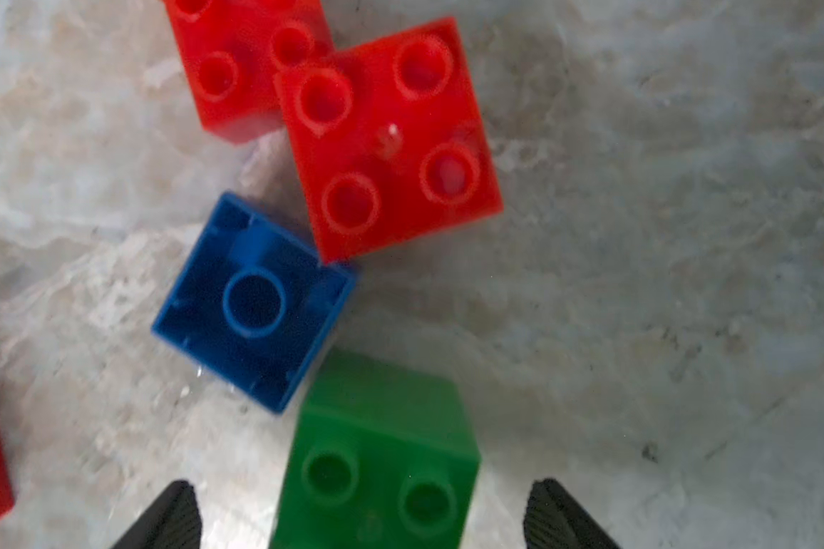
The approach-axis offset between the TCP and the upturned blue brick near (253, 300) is 23 mm.
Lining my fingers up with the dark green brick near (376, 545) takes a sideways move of 4 mm to the right.
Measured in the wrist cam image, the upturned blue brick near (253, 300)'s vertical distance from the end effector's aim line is 30 mm up.
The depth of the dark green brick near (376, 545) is 79 mm.
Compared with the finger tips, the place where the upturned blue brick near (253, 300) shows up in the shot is higher.
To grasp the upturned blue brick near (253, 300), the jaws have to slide left.
